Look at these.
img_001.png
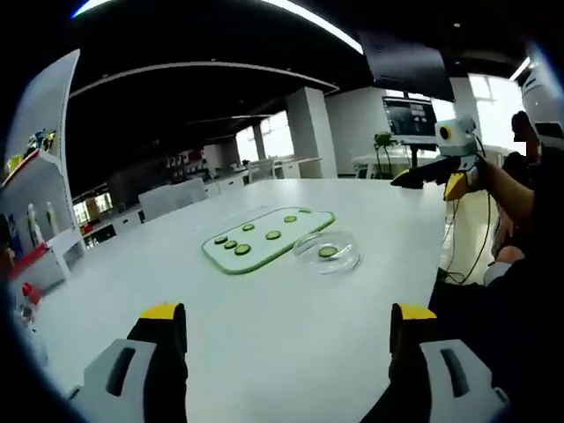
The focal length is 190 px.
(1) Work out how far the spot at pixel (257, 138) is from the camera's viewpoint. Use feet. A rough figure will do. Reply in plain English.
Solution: In camera coordinates, the spot at pixel (257, 138) has a depth of 19 feet.
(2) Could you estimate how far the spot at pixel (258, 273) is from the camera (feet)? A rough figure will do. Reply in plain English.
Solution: In camera coordinates, the spot at pixel (258, 273) has a depth of 1 foot.
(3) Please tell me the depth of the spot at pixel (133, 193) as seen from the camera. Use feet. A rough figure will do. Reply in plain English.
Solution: The distance from the camera to the spot at pixel (133, 193) comes out to 13 feet.
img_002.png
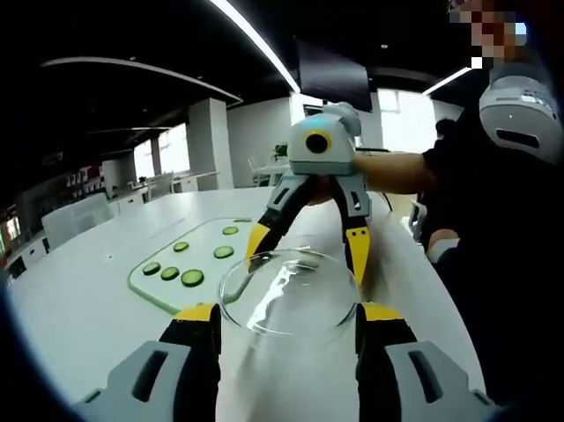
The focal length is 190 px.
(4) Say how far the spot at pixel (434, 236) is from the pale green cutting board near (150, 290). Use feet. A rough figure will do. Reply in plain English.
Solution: The distance separating the spot at pixel (434, 236) and the pale green cutting board near (150, 290) is roughly 2 feet.
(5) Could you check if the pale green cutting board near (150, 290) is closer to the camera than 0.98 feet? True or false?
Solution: True.
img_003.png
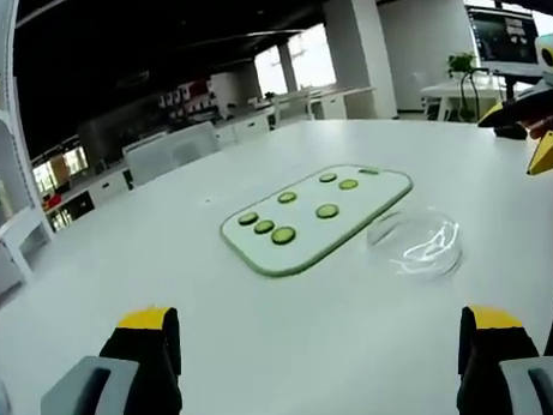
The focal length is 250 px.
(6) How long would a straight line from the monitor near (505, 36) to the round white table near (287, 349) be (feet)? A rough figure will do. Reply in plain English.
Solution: The actual distance between the monitor near (505, 36) and the round white table near (287, 349) is close to 4 feet.
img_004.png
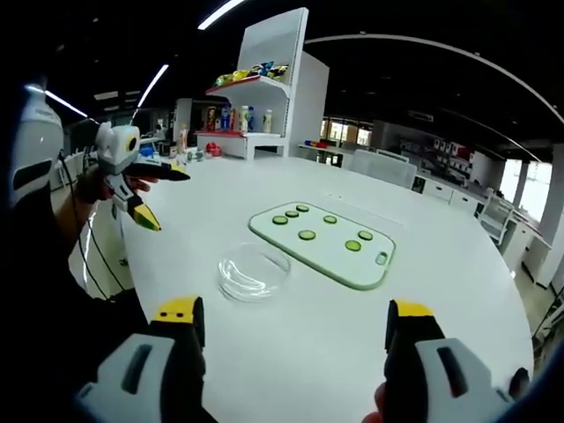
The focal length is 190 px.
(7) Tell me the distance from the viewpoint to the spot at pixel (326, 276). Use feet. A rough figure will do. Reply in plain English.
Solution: The spot at pixel (326, 276) is at a depth of 1 foot.
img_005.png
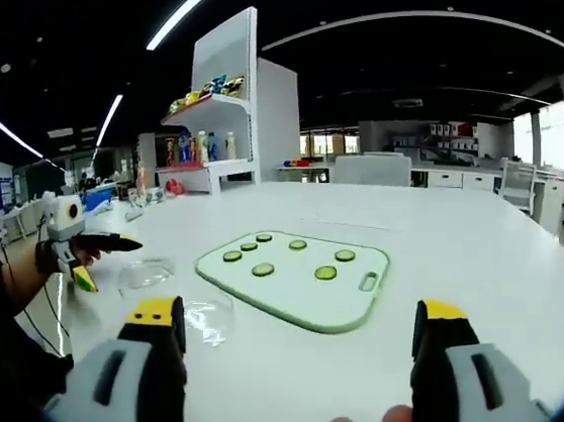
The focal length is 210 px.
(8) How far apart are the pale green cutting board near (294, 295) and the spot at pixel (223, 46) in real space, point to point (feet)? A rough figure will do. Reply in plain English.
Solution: The pale green cutting board near (294, 295) and the spot at pixel (223, 46) sit about 6 feet from each other.
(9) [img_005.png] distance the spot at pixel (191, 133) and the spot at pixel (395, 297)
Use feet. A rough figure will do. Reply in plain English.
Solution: The direct distance between the spot at pixel (191, 133) and the spot at pixel (395, 297) works out to 6 feet.
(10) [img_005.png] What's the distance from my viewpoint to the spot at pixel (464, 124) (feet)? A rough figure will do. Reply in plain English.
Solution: The spot at pixel (464, 124) is at a depth of 12 feet.
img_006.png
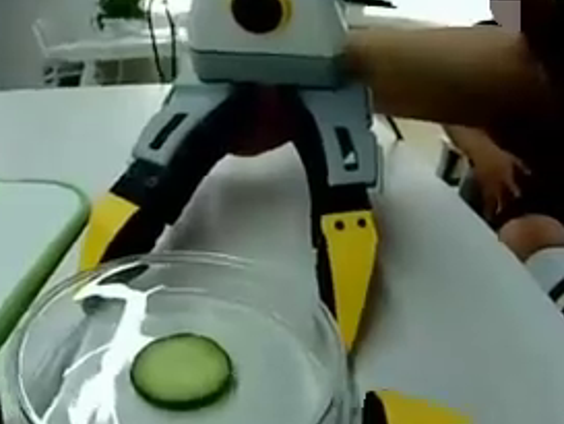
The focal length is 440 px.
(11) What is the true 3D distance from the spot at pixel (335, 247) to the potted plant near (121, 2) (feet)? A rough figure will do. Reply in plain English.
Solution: The straight-line distance between the spot at pixel (335, 247) and the potted plant near (121, 2) is 9 feet.
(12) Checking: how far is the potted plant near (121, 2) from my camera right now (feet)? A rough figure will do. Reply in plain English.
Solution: The distance between the lens and the potted plant near (121, 2) is 8 feet.
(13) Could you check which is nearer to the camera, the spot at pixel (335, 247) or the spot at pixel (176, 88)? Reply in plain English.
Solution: Depth-wise, of the spot at pixel (335, 247) and the spot at pixel (176, 88), the nearer is the spot at pixel (335, 247).
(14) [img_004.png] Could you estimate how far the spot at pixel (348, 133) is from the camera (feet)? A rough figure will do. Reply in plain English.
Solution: The spot at pixel (348, 133) sits 18 feet from the camera.
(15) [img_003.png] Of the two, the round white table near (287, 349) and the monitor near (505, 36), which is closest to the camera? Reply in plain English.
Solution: Measured from the camera, the closer of the round white table near (287, 349) and the monitor near (505, 36) is the round white table.
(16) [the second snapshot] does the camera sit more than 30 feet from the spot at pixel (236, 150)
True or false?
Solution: False.
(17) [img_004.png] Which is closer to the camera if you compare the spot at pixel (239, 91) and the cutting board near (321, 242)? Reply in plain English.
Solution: Of the cutting board near (321, 242) and the spot at pixel (239, 91), the one nearer the lens is the cutting board near (321, 242).
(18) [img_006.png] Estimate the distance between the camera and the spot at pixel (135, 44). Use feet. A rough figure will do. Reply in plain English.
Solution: The distance between the lens and the spot at pixel (135, 44) is 6 feet.
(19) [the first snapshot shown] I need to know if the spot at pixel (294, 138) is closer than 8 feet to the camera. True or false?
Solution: False.
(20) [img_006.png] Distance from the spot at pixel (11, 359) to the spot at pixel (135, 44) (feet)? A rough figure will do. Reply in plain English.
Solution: Taking depth into account, the spot at pixel (135, 44) and the spot at pixel (11, 359) are 7 feet apart.
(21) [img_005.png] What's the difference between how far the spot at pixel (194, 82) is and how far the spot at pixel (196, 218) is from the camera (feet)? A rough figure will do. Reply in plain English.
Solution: Relative to the camera, the spot at pixel (194, 82) is deeper than the spot at pixel (196, 218) by 3 feet.
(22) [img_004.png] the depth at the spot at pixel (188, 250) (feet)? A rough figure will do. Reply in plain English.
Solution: From where the picture was taken, the spot at pixel (188, 250) is about 1 foot away.
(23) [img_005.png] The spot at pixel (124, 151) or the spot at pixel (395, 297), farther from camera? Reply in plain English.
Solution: Ranking the spot at pixel (124, 151) and the spot at pixel (395, 297) by depth, the farther comes out as the spot at pixel (124, 151).
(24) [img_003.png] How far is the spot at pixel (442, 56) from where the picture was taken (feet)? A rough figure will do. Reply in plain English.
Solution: Measured from the camera, the spot at pixel (442, 56) is 11 feet away.
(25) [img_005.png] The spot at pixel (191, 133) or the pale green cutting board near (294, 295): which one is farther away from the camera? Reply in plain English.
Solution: Given the spot at pixel (191, 133) and the pale green cutting board near (294, 295), the farther one from the lens is the spot at pixel (191, 133).
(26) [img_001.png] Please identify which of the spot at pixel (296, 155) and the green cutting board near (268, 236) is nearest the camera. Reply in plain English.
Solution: For the spot at pixel (296, 155) versus the green cutting board near (268, 236), closer to the camera is the green cutting board near (268, 236).
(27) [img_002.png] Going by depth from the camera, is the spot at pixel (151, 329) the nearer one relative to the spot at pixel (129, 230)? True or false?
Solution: True.
